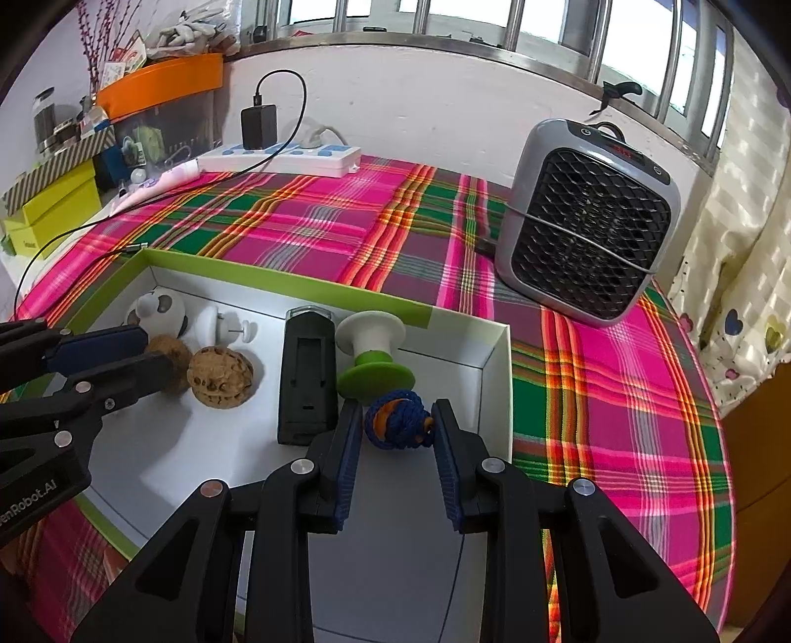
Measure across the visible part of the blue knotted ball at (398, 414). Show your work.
Physical size ~ 2.3 cm
Endpoints: (398, 389), (398, 449)
Apparent size = 449 - 389 = 60 px
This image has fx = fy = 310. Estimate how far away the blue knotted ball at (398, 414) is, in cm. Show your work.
Depth = focal length * physical size / apparent size = 310 * 2.3 / 60 = 11.9 cm
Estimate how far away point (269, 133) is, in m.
0.345
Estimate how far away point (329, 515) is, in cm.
6.6
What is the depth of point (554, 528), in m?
0.064
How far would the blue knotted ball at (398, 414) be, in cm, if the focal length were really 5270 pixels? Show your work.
Depth = focal length * physical size / apparent size = 5270 * 2.3 / 60 = 202.0 cm
